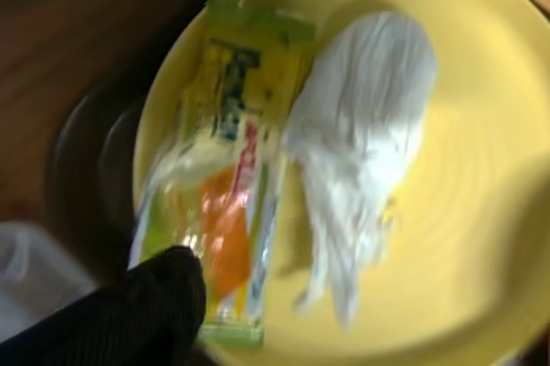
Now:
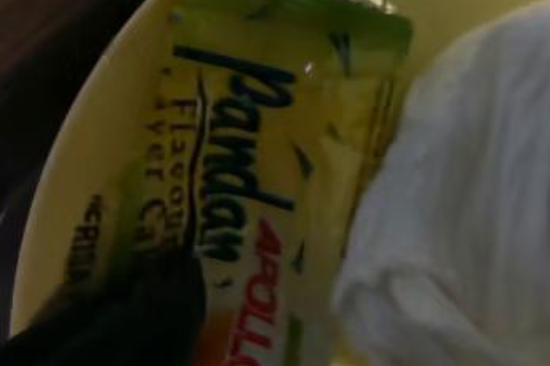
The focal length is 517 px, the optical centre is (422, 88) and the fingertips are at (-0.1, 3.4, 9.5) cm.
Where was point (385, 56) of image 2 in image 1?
[304, 42]
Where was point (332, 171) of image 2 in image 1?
[280, 95]
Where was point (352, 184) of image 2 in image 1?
[289, 98]
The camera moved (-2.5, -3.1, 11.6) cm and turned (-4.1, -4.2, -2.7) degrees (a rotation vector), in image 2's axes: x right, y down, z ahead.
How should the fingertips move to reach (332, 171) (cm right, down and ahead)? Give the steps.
Same point in image 1: (280, 95)
Lens distortion: small
Corrected for the turn = (280, 95) rotated by (4.1, 4.2, 2.7) degrees = (320, 52)
Disparity in y = 52 - 171 = -119 px
Pixels from centre = 52 - 88 = -36 px
Depth = (focal length * move down - pixels from centre * move ahead) / disparity = (517 * (-3.1) - (-36) * 11.6) / (-119) = (-1602.7 - (-417.6)) / (-119) = -1185.1 / (-119) = 10.0 cm
Right of the camera = (x - centre x) * depth / focal length = (332 - 422) * 10.0 / 517 = -1.7 cm
Down from the camera = (y - centre y) * depth / focal length = (171 - 88) * 10.0 / 517 = 1.6 cm
Offset = (right, down, depth) - fingertips = (-1.7, 1.6, 10.0) - (-0.1, 3.4, 9.5) = (-1.6, -1.8, 0.5) cm
Between the fingers? maybe
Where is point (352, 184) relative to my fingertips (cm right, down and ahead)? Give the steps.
Same point in image 1: (289, 98)
Lens distortion: small
Corrected for the turn = (289, 98) rotated by (4.1, 4.2, 2.7) degrees = (329, 56)
Disparity in y = 56 - 184 = -128 px
Pixels from centre = 56 - 88 = -32 px
Depth = (focal length * move down - pixels from centre * move ahead) / disparity = (517 * (-3.1) - (-32) * 11.6) / (-128) = (-1602.7 - (-371.2)) / (-128) = -1231.5 / (-128) = 9.6 cm
Right of the camera = (x - centre x) * depth / focal length = (352 - 422) * 9.6 / 517 = -1.3 cm
Down from the camera = (y - centre y) * depth / focal length = (184 - 88) * 9.6 / 517 = 1.8 cm
Offset = (right, down, depth) - fingertips = (-1.3, 1.8, 9.6) - (-0.1, 3.4, 9.5) = (-1.2, -1.6, 0.1) cm
Between the fingers? maybe
